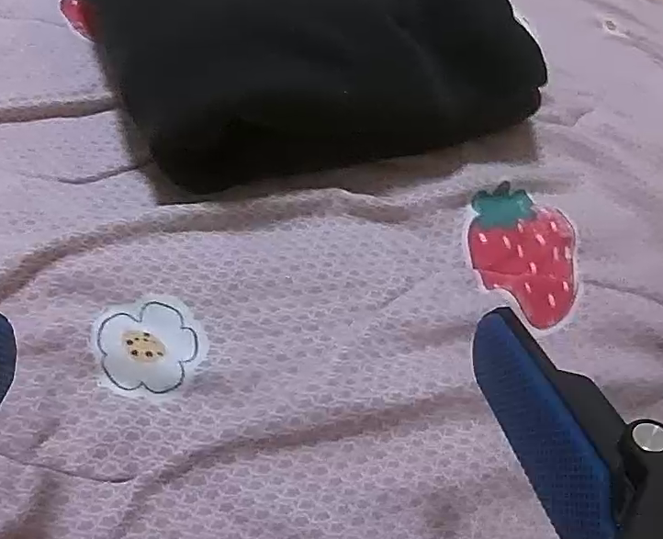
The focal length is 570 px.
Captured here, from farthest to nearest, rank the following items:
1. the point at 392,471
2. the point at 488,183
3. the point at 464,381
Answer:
the point at 488,183, the point at 464,381, the point at 392,471

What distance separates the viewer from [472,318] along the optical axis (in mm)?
195

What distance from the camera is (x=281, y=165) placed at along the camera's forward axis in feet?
0.694

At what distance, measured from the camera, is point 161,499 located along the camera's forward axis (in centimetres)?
13.4

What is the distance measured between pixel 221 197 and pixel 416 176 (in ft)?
0.280

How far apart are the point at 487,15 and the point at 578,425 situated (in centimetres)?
22.4

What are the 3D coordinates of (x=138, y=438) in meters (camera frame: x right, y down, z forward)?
(-0.050, 0.047, 0.141)

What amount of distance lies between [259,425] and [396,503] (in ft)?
0.147

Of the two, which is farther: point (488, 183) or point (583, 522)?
point (488, 183)

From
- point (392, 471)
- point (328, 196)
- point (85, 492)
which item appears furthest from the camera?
point (328, 196)

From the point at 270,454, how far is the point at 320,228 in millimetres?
87

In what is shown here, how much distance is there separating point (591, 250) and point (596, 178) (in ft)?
0.176

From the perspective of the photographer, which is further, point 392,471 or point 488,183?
point 488,183

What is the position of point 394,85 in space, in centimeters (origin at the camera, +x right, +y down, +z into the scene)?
(2.7, -7.3, 21.8)

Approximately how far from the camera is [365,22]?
0.217 meters

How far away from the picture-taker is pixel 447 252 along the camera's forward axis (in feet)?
0.702

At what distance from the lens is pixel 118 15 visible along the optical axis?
207mm

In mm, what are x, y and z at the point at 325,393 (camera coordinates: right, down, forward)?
(-1, 37, 164)

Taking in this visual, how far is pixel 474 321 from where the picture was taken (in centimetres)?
19.4

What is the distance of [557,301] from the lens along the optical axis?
0.210 metres

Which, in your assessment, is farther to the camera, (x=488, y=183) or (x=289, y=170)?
(x=488, y=183)

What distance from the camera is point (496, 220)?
23.1 centimetres

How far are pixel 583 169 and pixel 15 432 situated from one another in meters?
0.271
